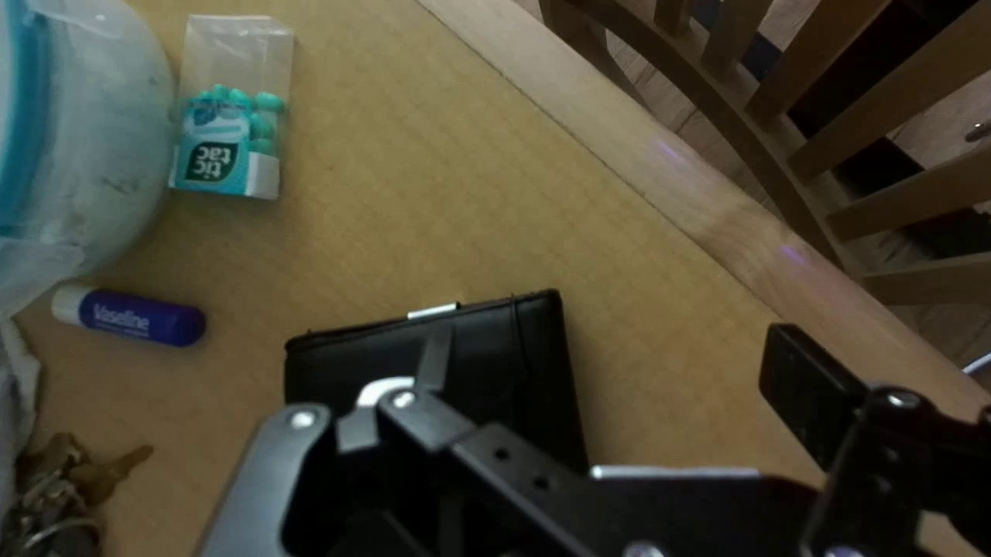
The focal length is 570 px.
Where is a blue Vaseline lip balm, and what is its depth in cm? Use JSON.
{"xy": [132, 317], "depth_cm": 24.1}
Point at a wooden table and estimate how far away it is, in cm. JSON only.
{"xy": [372, 193], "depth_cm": 23.0}
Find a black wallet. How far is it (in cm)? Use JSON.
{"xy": [485, 356], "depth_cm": 19.6}
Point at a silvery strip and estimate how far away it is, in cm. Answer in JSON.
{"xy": [434, 310], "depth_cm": 21.6}
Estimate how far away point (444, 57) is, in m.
0.22
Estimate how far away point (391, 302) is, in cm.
22.9
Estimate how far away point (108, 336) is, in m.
0.27
